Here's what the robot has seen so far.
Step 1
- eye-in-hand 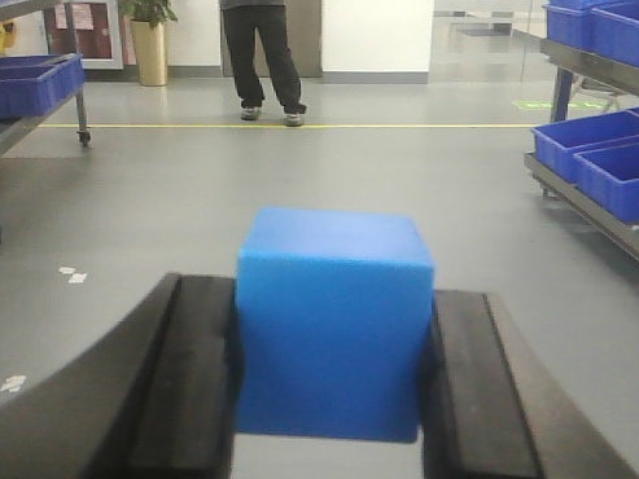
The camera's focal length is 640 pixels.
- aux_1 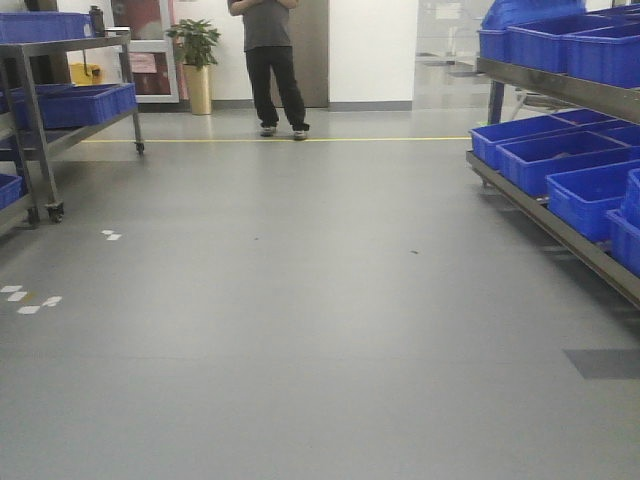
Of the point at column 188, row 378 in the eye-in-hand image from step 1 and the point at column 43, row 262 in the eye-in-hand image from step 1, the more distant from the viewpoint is the point at column 43, row 262 in the eye-in-hand image from step 1.
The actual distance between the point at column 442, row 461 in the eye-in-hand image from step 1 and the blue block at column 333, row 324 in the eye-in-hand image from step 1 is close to 3 centimeters.
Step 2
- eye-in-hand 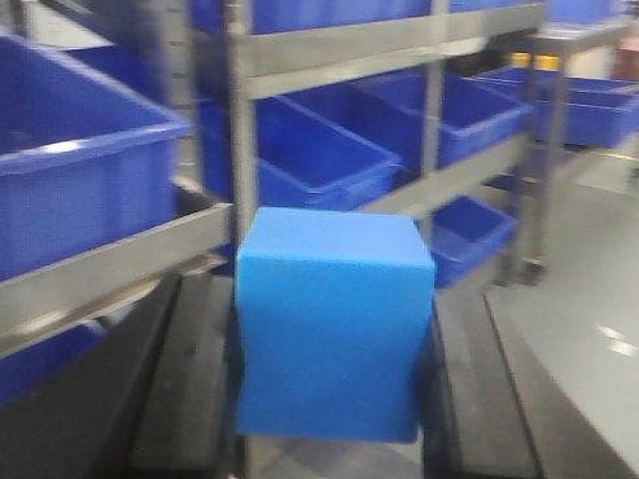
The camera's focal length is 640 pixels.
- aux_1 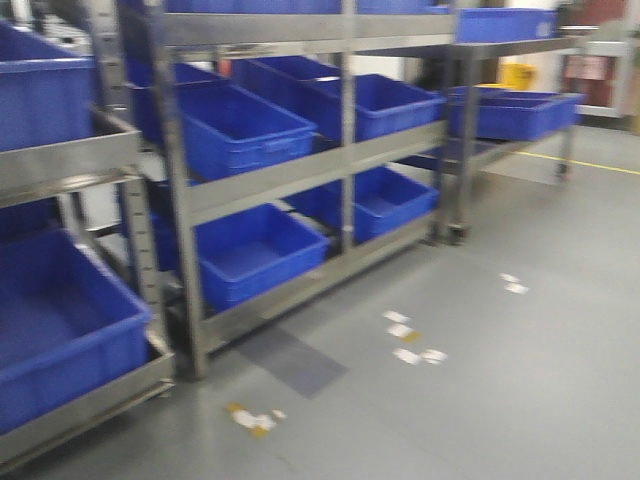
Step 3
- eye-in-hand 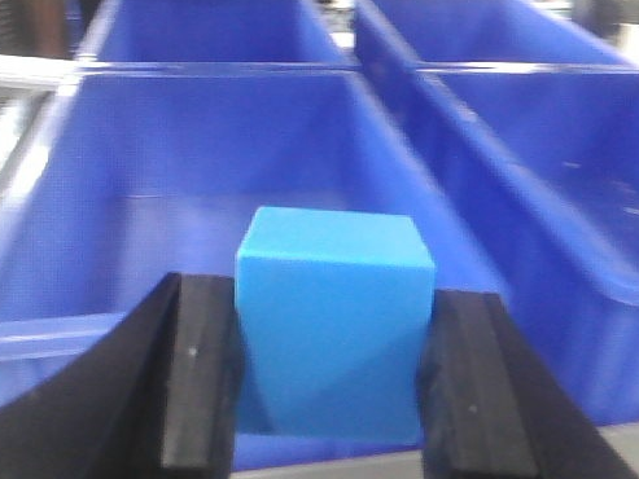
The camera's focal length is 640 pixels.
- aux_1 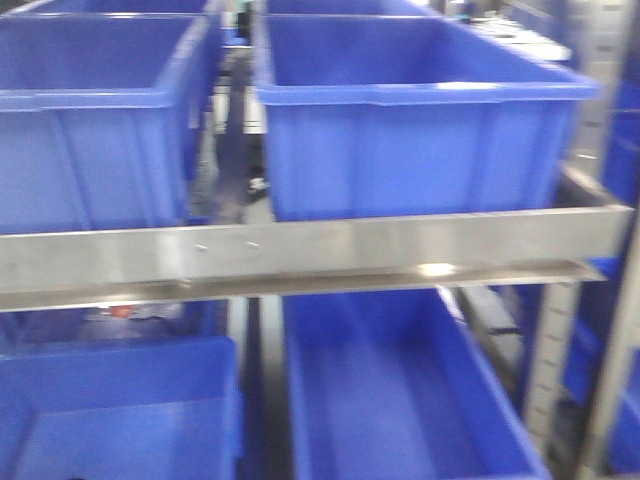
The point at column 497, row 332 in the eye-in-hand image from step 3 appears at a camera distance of 11 centimeters.
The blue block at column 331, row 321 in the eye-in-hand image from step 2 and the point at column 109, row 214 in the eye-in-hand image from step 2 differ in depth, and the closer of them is the blue block at column 331, row 321 in the eye-in-hand image from step 2.
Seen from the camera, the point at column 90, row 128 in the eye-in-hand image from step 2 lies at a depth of 92 centimeters.
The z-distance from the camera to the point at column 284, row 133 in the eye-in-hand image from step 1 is 375 centimeters.
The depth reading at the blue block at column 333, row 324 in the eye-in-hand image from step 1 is 10 centimeters.
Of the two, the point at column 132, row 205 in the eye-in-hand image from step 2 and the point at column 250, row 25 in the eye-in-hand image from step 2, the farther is the point at column 250, row 25 in the eye-in-hand image from step 2.
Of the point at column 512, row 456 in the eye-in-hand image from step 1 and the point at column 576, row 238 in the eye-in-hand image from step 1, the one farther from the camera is the point at column 576, row 238 in the eye-in-hand image from step 1.
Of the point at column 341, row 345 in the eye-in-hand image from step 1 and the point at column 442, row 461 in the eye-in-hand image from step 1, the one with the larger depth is the point at column 341, row 345 in the eye-in-hand image from step 1.
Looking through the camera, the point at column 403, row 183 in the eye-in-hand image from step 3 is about 59 centimeters away.
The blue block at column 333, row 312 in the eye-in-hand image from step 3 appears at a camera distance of 11 centimeters.
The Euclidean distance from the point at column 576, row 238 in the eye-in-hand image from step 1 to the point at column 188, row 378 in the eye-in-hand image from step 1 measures 260 centimeters.
